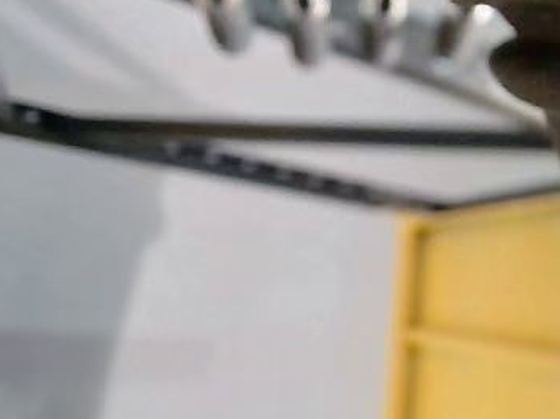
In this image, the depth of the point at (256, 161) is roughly 74.3 cm.
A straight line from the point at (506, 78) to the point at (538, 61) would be 0.8 cm long.
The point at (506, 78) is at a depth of 7.3 cm.
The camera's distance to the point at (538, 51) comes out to 6.6 cm.
